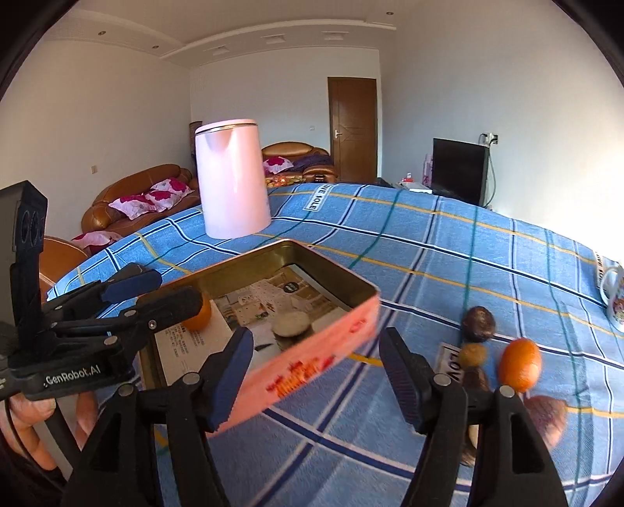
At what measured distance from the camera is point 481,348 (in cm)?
16.0

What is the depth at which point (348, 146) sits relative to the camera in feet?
13.050

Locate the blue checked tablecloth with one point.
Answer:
[428, 254]

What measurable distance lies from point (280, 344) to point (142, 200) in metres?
2.469

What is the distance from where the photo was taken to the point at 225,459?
11.6cm

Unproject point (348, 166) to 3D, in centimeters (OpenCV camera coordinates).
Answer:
(62.8, -190.7, 417.1)

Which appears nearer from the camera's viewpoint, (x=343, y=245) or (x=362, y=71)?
(x=343, y=245)

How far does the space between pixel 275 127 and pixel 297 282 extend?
4285mm

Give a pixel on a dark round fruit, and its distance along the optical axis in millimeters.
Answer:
[479, 324], 184 millimeters

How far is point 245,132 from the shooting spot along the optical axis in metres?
0.352

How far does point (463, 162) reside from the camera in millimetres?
1354

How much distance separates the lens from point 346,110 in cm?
361.7

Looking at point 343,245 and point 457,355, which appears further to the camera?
point 343,245

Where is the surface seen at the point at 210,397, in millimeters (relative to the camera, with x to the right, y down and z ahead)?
(-35, 44, 67)

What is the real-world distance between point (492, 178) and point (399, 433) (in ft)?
5.913

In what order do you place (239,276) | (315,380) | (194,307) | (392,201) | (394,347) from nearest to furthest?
(394,347)
(194,307)
(315,380)
(239,276)
(392,201)

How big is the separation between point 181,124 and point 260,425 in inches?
185.20

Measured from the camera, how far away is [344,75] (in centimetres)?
323.2

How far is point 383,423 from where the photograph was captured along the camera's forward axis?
13.7 cm
